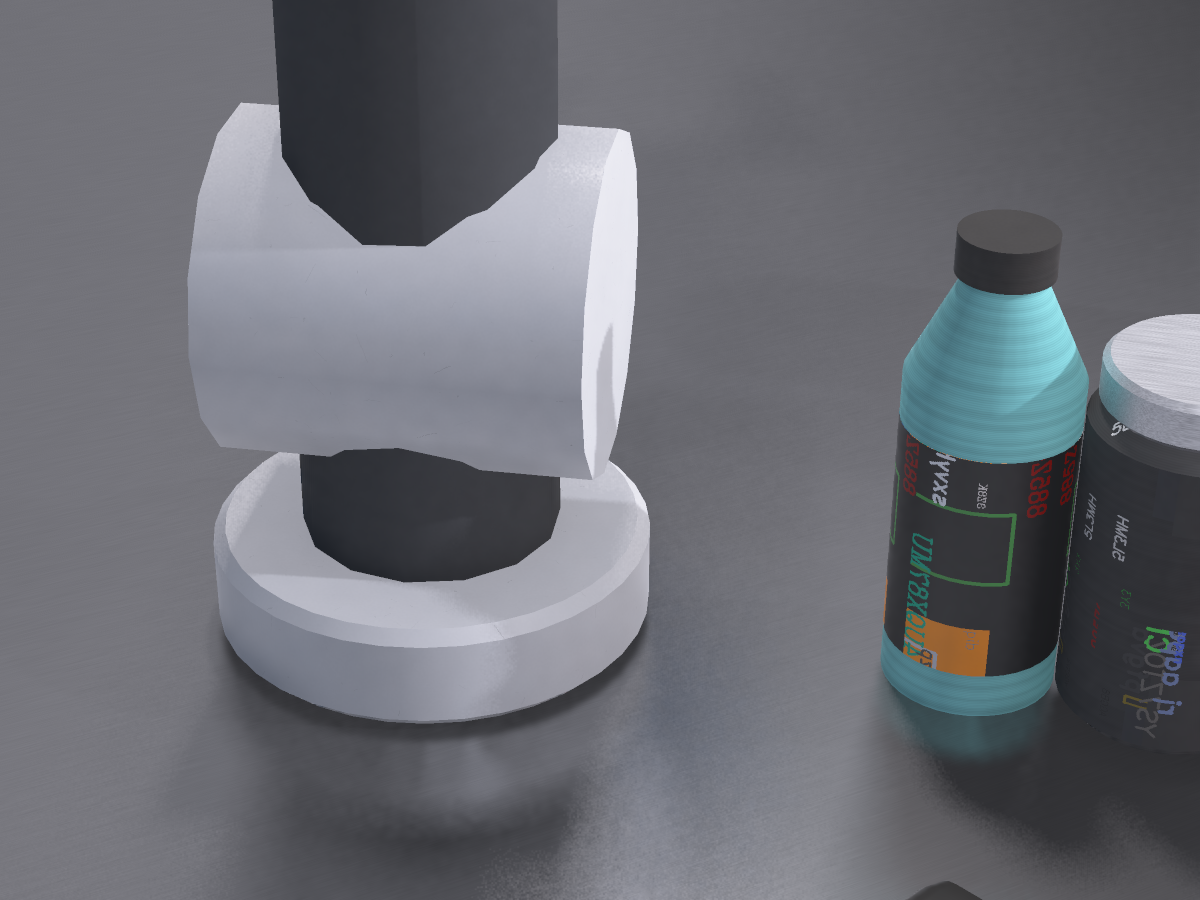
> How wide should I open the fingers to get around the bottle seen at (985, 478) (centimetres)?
About 5.3 centimetres
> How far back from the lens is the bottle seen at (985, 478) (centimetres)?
About 71.1 centimetres
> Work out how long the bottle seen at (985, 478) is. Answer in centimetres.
About 15.8 centimetres
